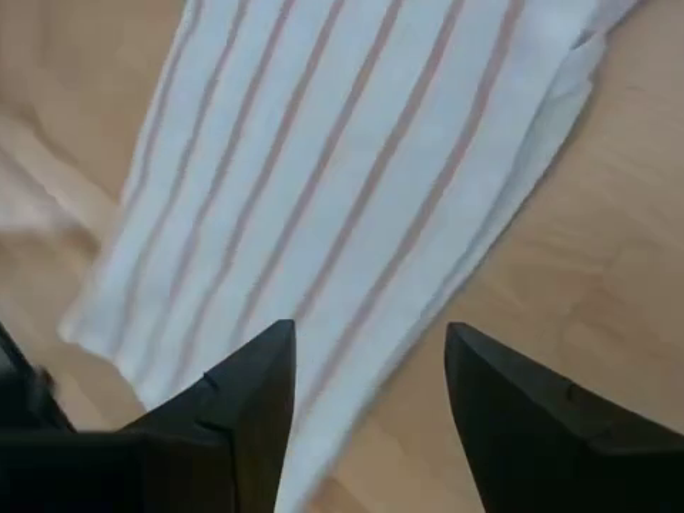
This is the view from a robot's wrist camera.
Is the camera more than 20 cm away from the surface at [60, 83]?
Yes.
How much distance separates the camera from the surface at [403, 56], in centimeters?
21.8 cm.
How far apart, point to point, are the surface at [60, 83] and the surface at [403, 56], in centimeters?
31.9 cm.
